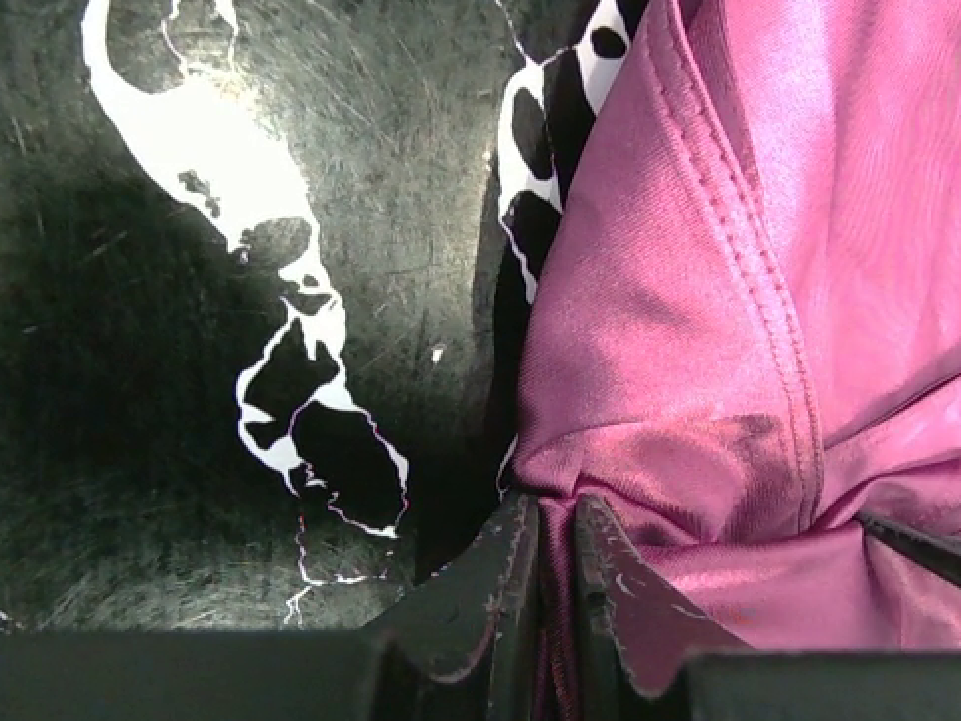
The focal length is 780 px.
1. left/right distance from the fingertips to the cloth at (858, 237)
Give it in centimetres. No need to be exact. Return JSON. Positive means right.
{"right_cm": 7}
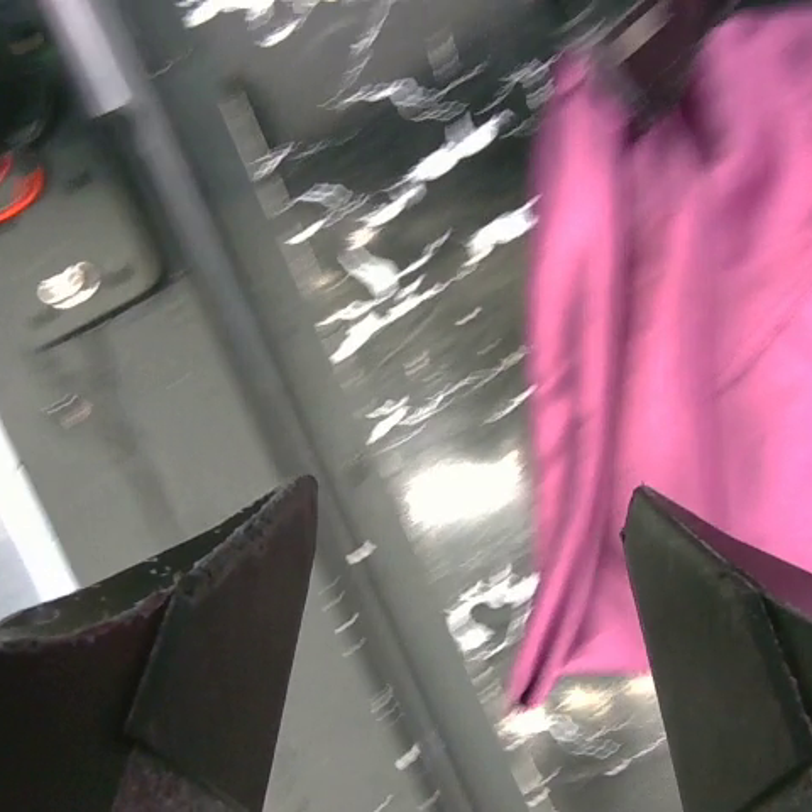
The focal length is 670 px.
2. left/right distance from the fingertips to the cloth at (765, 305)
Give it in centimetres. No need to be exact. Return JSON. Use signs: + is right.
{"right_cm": 10}
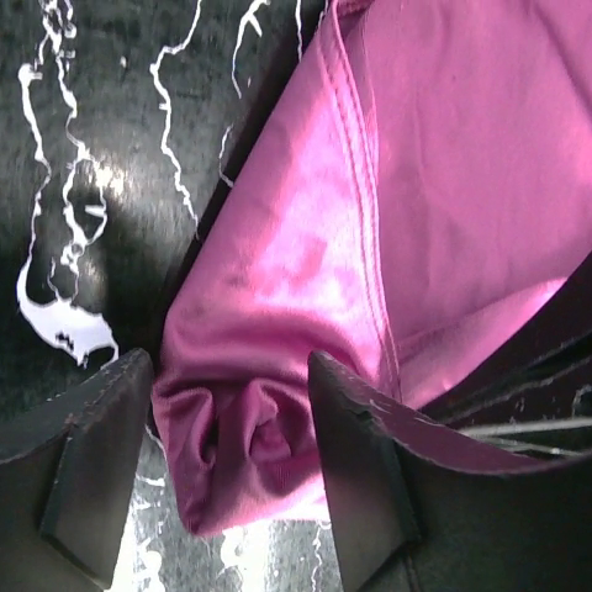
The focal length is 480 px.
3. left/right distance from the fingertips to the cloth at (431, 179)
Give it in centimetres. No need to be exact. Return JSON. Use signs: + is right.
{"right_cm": 8}
